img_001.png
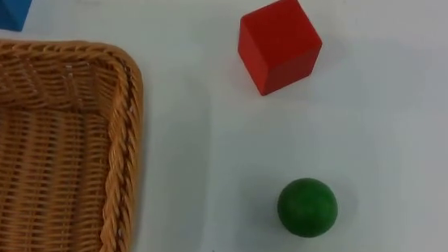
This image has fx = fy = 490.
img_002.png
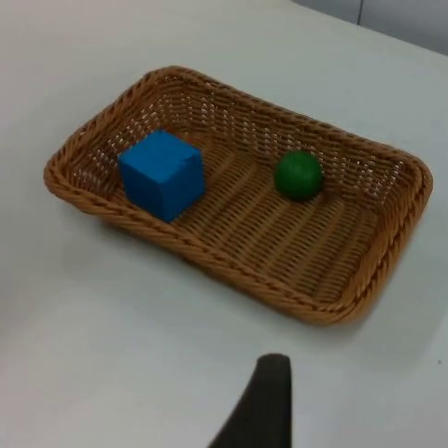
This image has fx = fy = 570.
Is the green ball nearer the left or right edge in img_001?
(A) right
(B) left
A
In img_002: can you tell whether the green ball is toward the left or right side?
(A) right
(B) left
A
